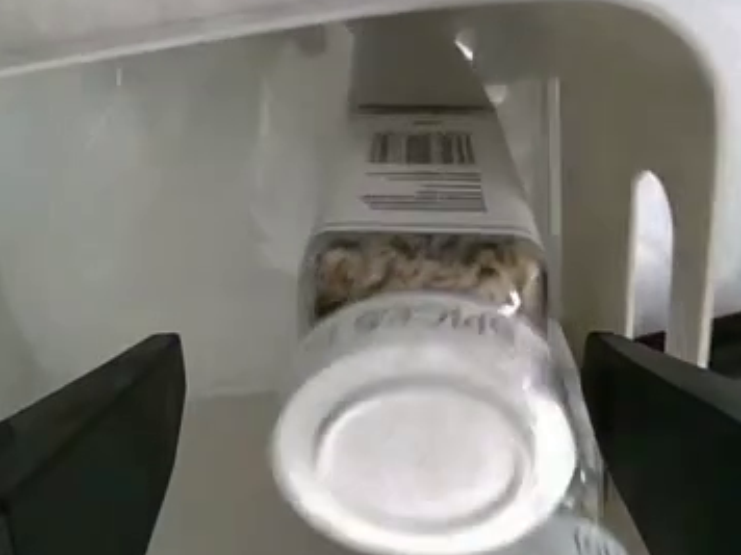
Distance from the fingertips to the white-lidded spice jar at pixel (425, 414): 0.6 inches.
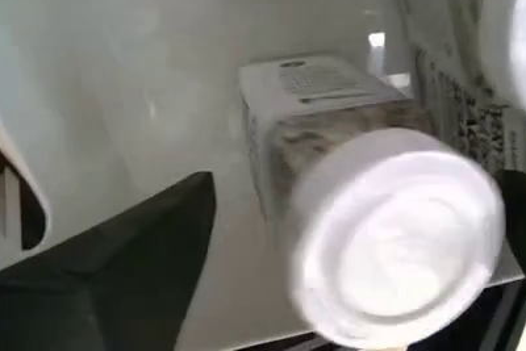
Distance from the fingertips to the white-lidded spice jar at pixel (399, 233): 1.2 inches.
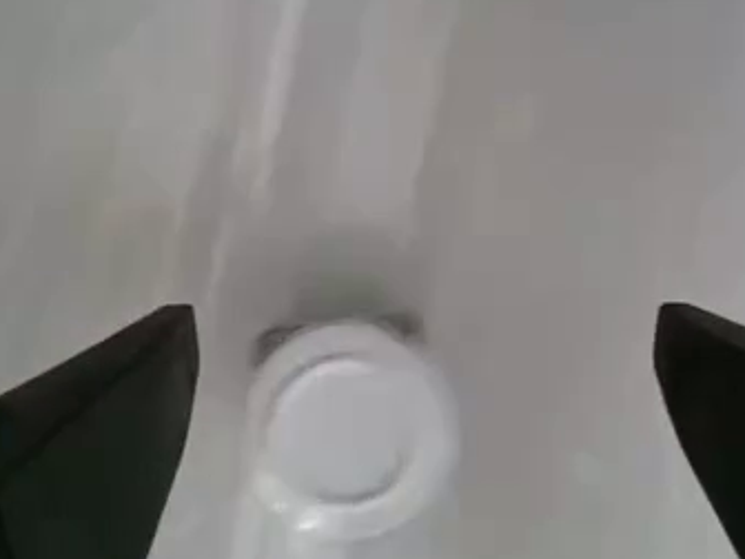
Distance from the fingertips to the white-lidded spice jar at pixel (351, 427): 2.0 inches.
